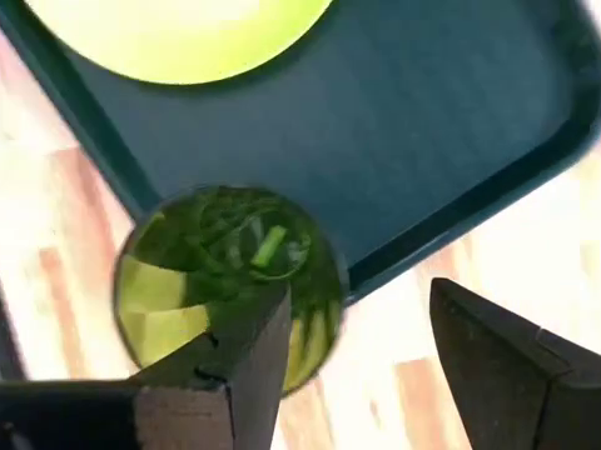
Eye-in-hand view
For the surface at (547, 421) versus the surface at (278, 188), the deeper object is the surface at (278, 188).
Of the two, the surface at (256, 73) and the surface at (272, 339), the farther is the surface at (256, 73).
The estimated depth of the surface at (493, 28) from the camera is 0.295 m.
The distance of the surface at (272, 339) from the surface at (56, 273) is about 0.303 m.
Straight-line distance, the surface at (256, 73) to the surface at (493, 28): 0.182 m.
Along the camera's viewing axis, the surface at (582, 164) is 0.301 m out.
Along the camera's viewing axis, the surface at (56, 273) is 0.324 m out.
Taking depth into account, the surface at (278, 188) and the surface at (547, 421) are 0.266 m apart.
